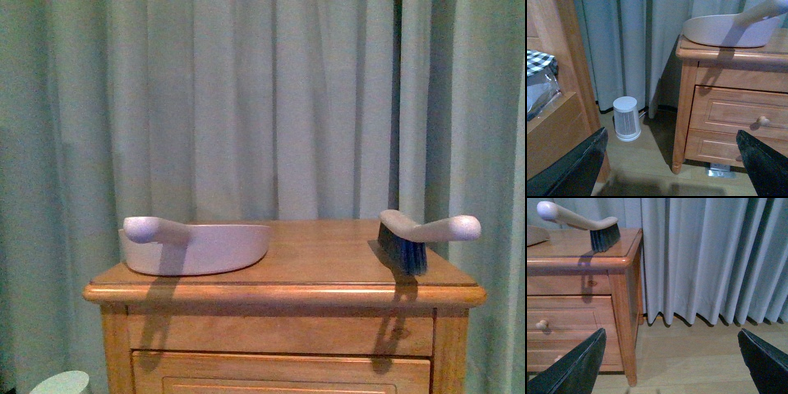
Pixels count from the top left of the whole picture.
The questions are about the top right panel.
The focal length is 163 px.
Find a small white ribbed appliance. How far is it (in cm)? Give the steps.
Location: (627, 118)
Endpoints: (614, 120), (638, 117)
Span in pixels = sqrt((638 - 614)^2 + (120 - 117)^2) = 24 px
Physical span: about 11.9 cm
Distance from the camera = focal length * physical span / span in pixels = 163 * 11.9 / 24 = 80.8 cm
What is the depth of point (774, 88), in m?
0.382
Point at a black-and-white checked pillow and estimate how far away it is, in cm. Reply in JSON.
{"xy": [539, 61], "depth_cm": 33.2}
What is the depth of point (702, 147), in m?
0.527
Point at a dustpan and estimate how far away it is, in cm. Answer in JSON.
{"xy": [726, 31], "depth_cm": 34.8}
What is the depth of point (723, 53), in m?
0.350
